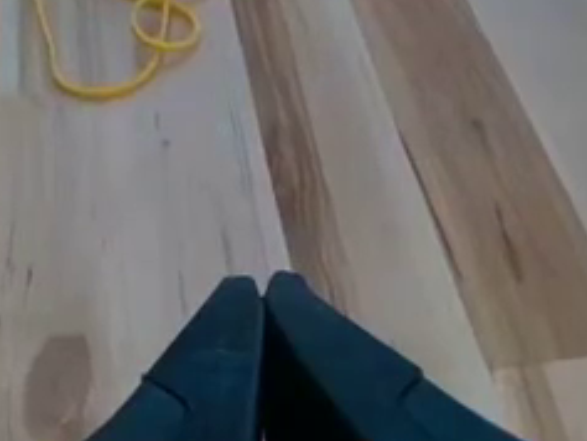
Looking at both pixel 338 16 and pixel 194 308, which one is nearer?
pixel 194 308

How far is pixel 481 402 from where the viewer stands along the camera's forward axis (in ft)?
0.69

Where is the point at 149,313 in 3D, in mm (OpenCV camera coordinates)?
(-39, 25, 216)

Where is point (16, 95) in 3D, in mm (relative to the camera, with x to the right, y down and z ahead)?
(-94, -42, 260)

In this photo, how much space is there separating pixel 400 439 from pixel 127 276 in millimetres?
167

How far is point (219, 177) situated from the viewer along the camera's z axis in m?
0.25

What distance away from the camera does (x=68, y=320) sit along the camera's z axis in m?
0.21

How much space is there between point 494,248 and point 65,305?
12.2 centimetres

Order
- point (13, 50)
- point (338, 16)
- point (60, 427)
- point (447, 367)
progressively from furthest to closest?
point (338, 16)
point (13, 50)
point (447, 367)
point (60, 427)

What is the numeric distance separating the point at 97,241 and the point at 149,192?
0.02 metres

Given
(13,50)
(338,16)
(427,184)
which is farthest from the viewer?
(338,16)

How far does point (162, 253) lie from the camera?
228 millimetres

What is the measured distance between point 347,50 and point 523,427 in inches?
5.50

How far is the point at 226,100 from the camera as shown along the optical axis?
0.27 meters

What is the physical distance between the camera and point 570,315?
229mm

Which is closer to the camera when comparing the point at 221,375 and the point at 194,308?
the point at 221,375

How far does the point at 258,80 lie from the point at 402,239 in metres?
0.08

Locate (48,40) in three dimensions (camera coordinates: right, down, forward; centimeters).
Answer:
(-8.7, -6.4, 27.4)

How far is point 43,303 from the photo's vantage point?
21.5 cm

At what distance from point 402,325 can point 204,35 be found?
0.421 feet

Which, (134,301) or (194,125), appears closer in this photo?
(134,301)

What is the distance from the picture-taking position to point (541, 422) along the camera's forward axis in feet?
0.69

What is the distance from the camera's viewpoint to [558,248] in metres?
0.24
